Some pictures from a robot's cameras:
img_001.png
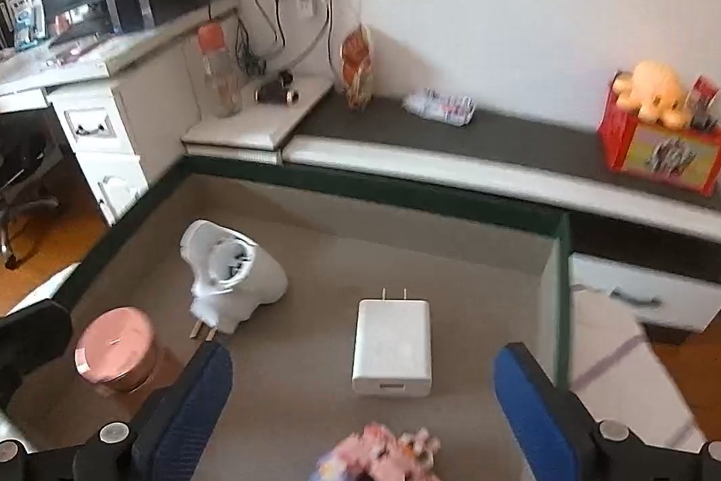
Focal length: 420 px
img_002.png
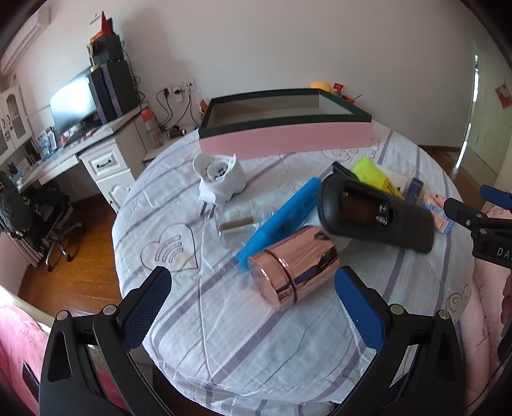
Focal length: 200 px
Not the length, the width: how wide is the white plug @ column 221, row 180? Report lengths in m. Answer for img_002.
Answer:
0.051 metres
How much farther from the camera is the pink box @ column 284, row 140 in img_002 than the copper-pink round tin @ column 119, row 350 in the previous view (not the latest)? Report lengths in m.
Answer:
0.099 metres
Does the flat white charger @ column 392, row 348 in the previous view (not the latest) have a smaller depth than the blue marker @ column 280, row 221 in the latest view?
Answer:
nope
